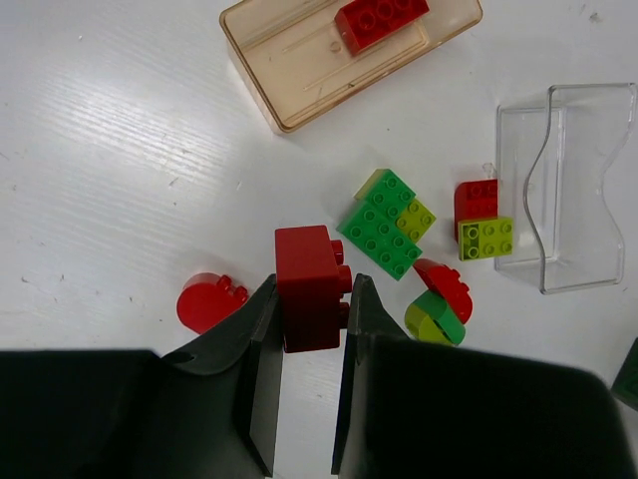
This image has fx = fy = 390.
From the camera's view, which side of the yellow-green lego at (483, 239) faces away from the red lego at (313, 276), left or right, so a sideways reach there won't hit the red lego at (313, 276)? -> Right.
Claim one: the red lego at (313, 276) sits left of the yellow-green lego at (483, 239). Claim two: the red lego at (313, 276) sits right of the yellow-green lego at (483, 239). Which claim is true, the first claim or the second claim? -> The first claim.
